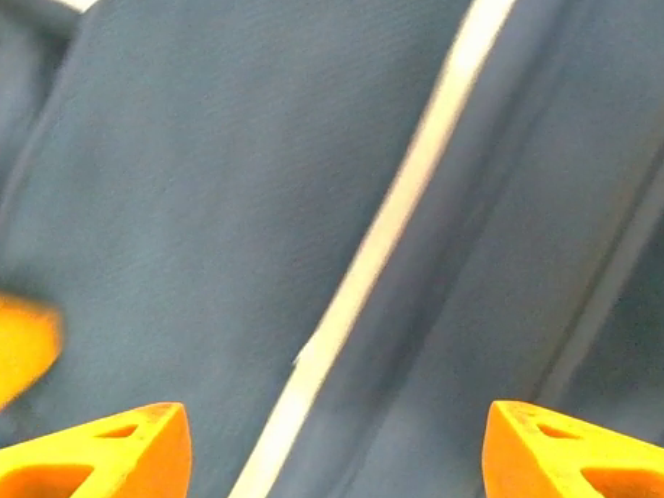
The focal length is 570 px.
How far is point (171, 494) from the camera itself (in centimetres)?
8.8

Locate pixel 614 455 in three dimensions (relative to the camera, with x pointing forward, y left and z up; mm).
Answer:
(74, -37, -27)

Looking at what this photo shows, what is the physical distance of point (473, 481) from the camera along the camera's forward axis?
0.495 ft

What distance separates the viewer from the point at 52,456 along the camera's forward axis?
74 mm

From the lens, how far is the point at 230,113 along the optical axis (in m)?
0.154

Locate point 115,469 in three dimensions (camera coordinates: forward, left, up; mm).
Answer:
(71, 27, -27)

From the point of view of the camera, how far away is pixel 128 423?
0.084 m

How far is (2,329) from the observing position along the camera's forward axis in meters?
0.162

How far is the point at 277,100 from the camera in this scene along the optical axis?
0.488 ft

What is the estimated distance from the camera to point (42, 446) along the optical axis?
7.7cm

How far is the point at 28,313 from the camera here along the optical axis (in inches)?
6.76
